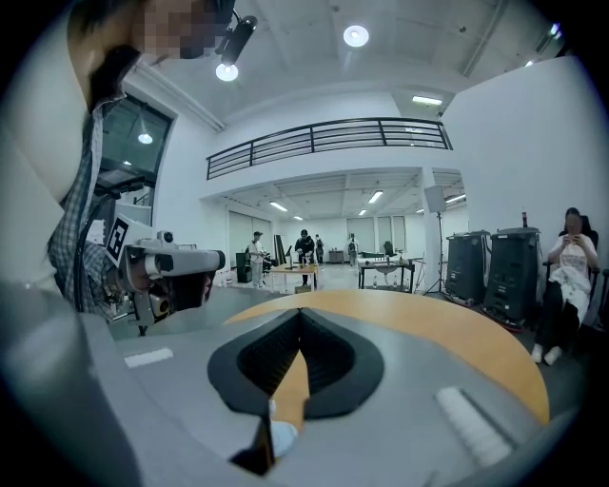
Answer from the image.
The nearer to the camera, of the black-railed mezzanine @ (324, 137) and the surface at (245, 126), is the black-railed mezzanine @ (324, 137).
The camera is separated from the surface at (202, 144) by 9.2 feet.
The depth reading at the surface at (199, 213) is 9.9 feet.
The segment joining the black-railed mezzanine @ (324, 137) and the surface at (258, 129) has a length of 5.3 feet.
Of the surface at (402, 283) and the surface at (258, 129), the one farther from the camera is the surface at (258, 129).
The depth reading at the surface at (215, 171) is 9.8 feet.
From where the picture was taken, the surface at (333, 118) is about 8.0 feet away.
